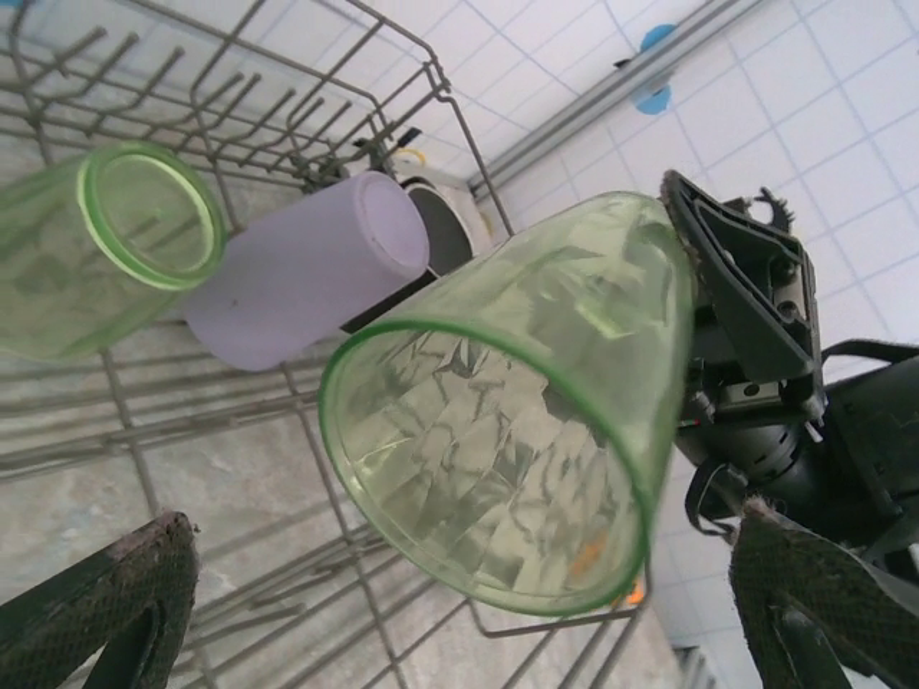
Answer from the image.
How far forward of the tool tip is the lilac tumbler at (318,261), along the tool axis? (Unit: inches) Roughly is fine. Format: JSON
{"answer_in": 8}

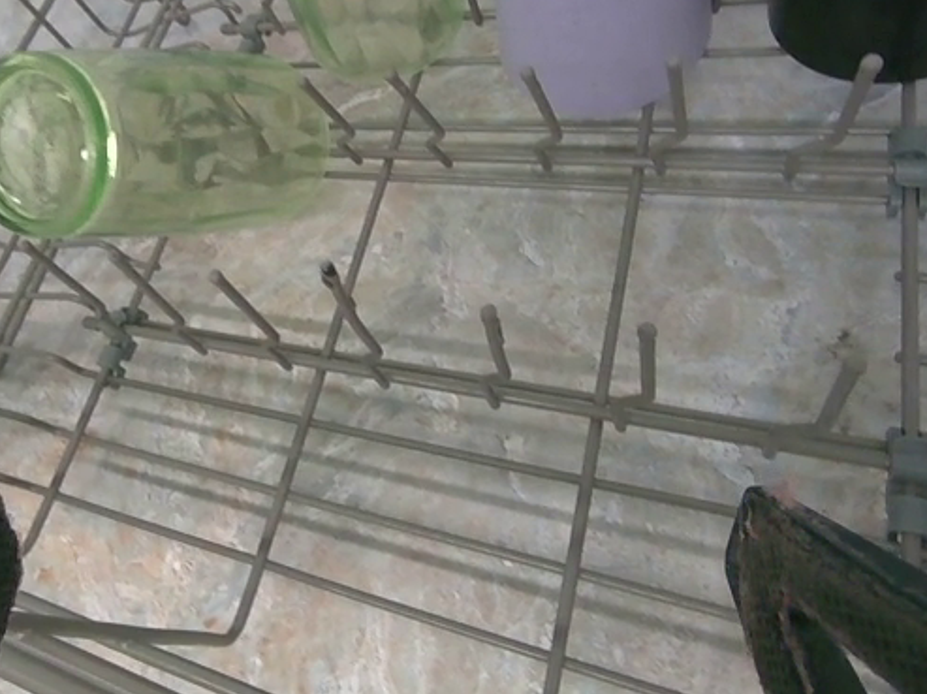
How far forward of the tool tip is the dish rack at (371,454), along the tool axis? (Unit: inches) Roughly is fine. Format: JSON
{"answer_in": 7}

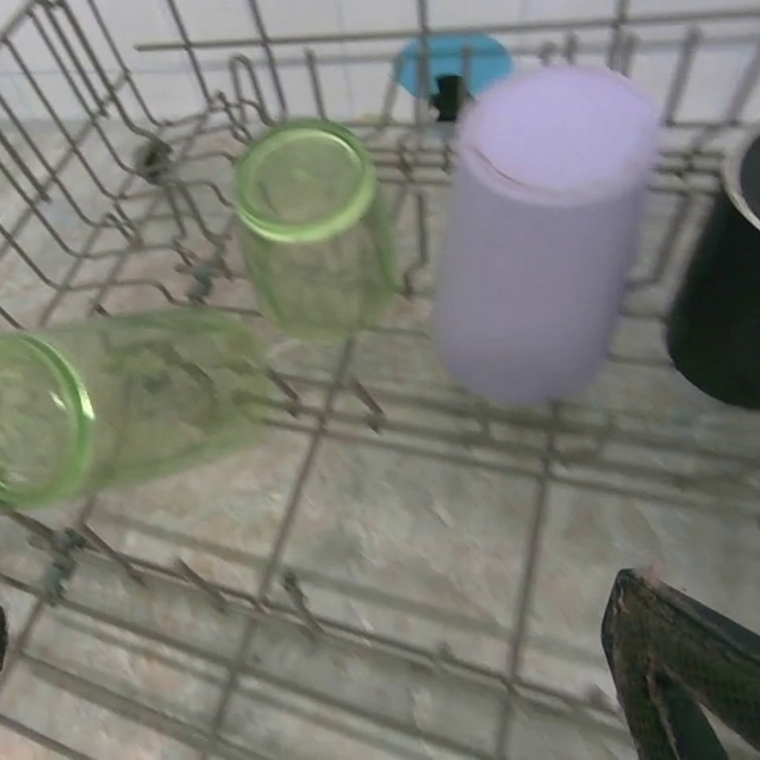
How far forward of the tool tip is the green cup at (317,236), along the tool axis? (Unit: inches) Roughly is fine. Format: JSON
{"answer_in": 8}

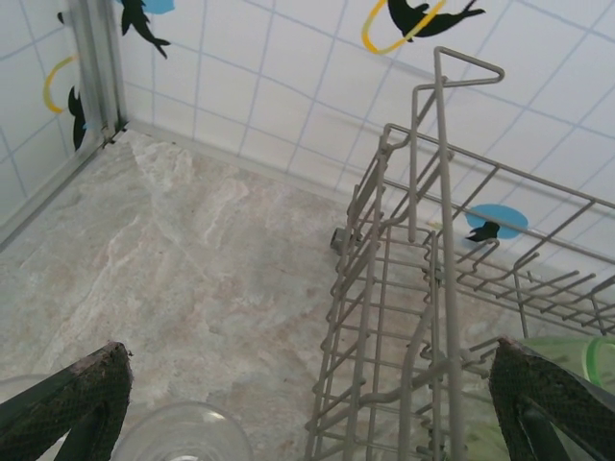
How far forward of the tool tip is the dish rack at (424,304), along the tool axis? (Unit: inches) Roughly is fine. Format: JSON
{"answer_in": 11}

